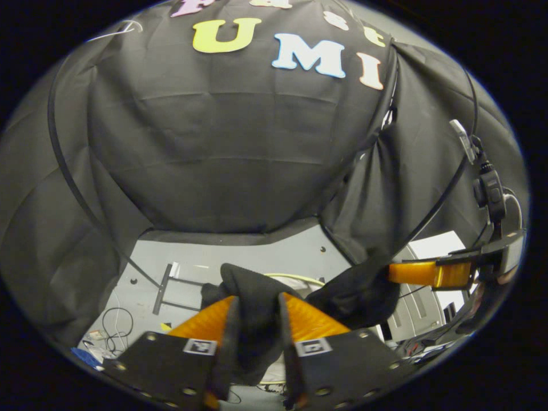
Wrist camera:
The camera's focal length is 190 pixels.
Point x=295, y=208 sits 43 inches from the camera.
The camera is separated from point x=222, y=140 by 29 inches.
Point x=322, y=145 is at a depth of 33 inches.
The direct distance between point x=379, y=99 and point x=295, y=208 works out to 35 inches.
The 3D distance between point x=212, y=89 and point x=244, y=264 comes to 39 inches.
